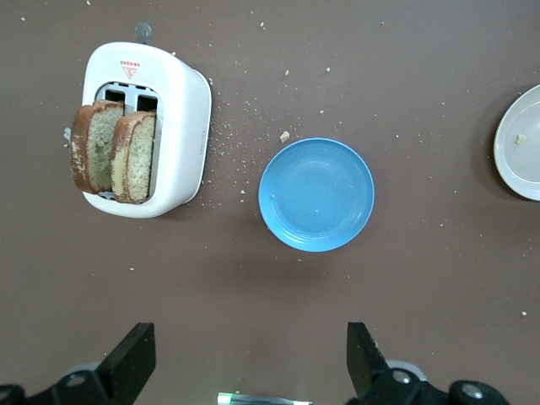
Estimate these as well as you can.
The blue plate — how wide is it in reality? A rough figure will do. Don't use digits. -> Twenty centimetres.
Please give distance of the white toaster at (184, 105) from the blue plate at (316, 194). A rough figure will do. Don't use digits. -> Twenty-seven centimetres.
